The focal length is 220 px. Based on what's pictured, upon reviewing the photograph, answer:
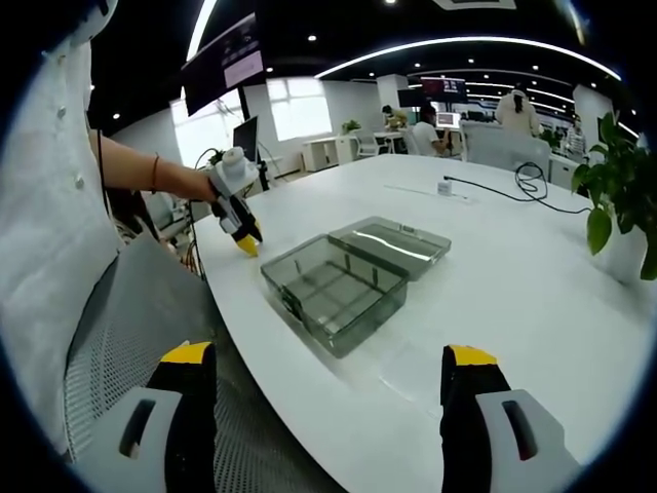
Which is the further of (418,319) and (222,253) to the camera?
(222,253)

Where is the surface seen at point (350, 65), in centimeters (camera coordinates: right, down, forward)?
(53.8, -472.7, 400.2)

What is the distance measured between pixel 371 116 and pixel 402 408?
23.571 feet

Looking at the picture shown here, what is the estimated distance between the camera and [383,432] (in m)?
0.129

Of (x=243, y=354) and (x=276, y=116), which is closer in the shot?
(x=243, y=354)

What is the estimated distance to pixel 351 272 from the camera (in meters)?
0.320

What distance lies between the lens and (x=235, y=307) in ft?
0.975

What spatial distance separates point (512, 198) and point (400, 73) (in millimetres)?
6152

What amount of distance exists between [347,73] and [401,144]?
3228mm

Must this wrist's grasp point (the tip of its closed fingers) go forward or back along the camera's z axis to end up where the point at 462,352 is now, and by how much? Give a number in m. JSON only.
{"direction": "back", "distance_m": 0.044}

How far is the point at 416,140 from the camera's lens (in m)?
1.837

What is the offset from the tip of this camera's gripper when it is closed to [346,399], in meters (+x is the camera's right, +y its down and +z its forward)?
(0.012, 0.074, 0.039)

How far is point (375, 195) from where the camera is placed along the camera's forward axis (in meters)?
0.607

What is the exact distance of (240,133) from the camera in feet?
3.160

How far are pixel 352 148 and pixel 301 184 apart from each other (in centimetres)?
335.8

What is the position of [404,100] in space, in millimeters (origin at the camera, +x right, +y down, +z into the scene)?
(1367, -2726, 3058)

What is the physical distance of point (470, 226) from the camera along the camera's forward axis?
0.376m

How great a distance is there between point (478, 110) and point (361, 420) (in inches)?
293.55

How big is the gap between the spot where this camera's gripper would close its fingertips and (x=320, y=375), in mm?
92

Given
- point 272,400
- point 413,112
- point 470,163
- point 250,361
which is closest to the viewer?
point 272,400

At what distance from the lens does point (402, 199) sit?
54.5 centimetres

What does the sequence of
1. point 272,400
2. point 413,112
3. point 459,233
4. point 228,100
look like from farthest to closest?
point 228,100
point 413,112
point 459,233
point 272,400

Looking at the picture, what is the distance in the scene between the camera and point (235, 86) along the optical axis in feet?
2.319

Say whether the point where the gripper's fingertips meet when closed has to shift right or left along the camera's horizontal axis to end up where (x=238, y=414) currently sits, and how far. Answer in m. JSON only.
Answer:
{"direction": "left", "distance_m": 0.088}

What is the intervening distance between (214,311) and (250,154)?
831 millimetres

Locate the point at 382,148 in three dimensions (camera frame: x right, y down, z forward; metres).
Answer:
(0.927, -1.793, 3.421)

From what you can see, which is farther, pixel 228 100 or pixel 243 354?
pixel 228 100
